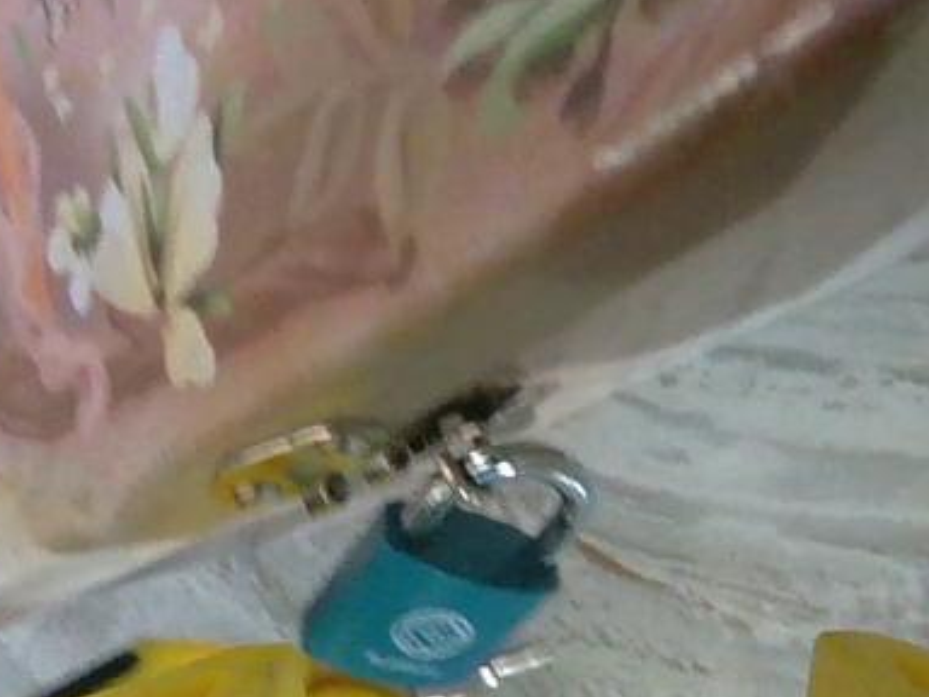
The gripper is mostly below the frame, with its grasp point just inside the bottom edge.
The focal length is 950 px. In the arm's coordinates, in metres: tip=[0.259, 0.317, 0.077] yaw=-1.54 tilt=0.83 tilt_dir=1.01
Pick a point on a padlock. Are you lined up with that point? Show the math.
Padlock: pixel (439, 584)
Spot straight below the gripper: (830, 563)
Error right in the image: about -0.023 m
Error up in the image: about 0.005 m, ignoring height (the point only appears below the landing spot because of the viewpoint)
Image right, in the arm's axes = (cos(yaw), sin(yaw)) = (cos(-1.54), sin(-1.54)) = (0.031, -1.000)
Image up, in the arm's axes = (-sin(yaw), cos(yaw)) = (1.000, 0.031)
Move = error right * image right + error up * image up = -0.023 * (0.031, -1.000) + 0.005 * (1.000, 0.031) = (0.004, 0.023) m
New position = tip + move = (0.259, 0.317) + (0.004, 0.023) = (0.263, 0.340) m
Length of the move = sqrt(0.004^2 + 0.023^2) = 0.023 m
Lined up (within 0.02 m)? 0.023 >= 0.02, so no
